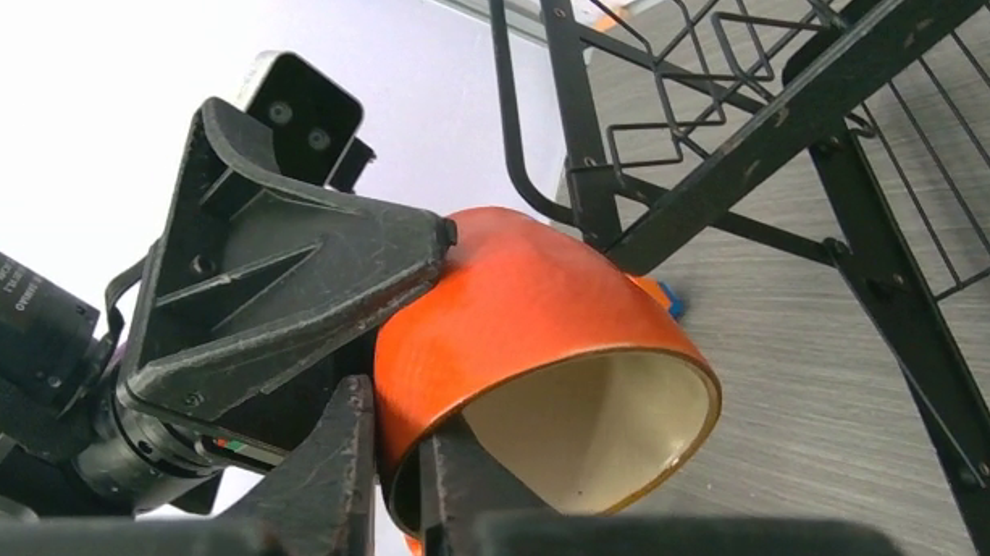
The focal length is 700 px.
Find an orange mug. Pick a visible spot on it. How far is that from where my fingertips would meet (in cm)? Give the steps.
Where the fingertips would meet: at (402, 403), depth: about 14.9 cm
Orange mug: at (536, 346), depth: about 11.2 cm
Forward = object depth - fingertip depth = 11.2 - 14.9 = -3.7 cm
Right of the fingertips: about 2.2 cm
Down from the fingertips: about -1.4 cm
Distance = sqrt(forward^2 + right^2 + down^2) = sqrt((-3.7)^2 + 2.2^2 + (-1.4)^2) = 4.5 cm
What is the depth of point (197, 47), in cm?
69.5
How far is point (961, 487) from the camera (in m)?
0.278
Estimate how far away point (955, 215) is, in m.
0.350
